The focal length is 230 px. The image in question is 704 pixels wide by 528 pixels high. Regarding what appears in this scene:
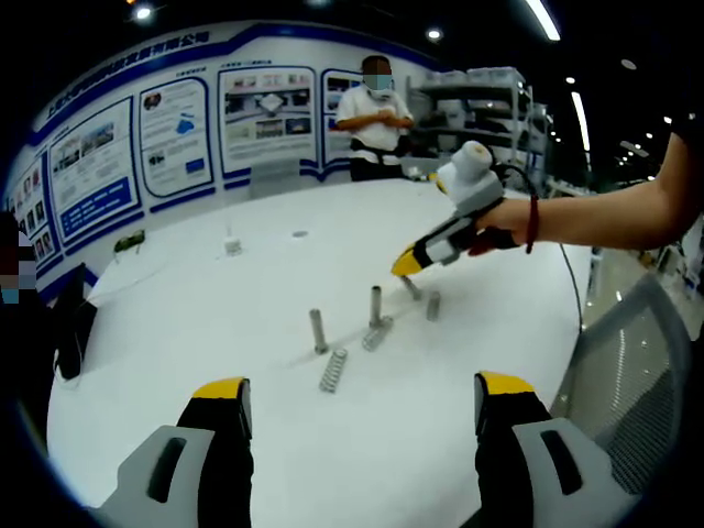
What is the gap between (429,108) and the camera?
257.8cm

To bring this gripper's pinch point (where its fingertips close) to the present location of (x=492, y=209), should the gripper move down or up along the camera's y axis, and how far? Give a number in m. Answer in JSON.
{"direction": "up", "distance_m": 0.127}

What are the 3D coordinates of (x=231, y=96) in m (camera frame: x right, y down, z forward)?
(-1.116, -1.531, 1.405)

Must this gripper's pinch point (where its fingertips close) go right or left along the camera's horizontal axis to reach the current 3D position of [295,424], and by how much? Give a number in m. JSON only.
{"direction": "left", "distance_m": 0.062}

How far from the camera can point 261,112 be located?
1648 mm

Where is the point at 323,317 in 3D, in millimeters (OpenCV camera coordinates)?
(-46, 65, 311)

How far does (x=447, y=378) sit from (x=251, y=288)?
329 millimetres

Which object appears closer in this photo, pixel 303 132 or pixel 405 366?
pixel 405 366

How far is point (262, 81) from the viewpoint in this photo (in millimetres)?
1483

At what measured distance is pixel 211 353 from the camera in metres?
0.243

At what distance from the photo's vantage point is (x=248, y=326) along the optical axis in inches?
11.48

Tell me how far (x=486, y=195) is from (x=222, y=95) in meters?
2.268

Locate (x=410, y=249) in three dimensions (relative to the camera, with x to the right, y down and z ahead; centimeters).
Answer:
(6.9, -2.7, 29.9)

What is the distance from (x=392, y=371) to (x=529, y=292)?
11.97 inches

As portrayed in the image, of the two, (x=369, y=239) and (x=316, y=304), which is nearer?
(x=316, y=304)

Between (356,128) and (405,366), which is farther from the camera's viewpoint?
(356,128)

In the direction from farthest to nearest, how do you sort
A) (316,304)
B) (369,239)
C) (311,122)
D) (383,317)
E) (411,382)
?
(311,122), (369,239), (316,304), (383,317), (411,382)

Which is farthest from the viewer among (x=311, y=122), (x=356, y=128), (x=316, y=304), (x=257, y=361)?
(x=311, y=122)

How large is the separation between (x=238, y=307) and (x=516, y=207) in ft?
1.322

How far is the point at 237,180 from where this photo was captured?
1.847 metres

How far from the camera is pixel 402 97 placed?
231.1cm

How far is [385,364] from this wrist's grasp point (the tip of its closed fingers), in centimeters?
13.6

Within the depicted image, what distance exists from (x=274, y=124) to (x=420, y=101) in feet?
6.521

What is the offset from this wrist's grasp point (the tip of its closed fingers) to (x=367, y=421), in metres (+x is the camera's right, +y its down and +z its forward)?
(0.006, 0.081, 0.066)

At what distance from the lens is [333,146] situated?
2239mm

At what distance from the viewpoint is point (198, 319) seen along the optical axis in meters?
0.296

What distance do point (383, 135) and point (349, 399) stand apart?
5.354 feet
